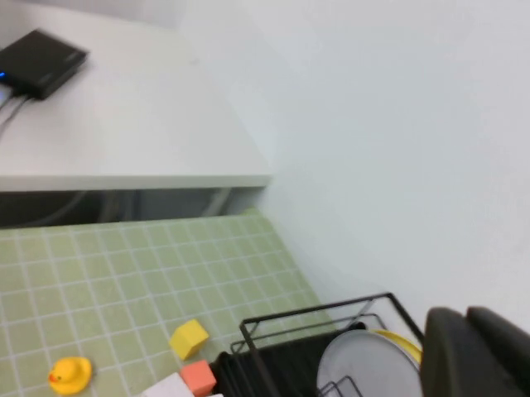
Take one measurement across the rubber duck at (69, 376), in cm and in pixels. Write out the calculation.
Physical span ≈ 4.7 cm
Opposite edges: (49, 376), (90, 376)
Span in the image = 90 - 49 = 41 px
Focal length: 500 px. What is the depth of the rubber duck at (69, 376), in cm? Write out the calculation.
Distance from the camera = focal length * physical span / span in the image = 500 * 4.7 / 41 = 57.3 cm
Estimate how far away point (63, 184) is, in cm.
84.5
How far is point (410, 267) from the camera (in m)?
0.791
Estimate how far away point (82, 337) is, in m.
0.664
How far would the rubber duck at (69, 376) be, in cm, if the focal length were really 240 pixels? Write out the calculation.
Distance from the camera = focal length * physical span / span in the image = 240 * 4.7 / 41 = 27.5 cm
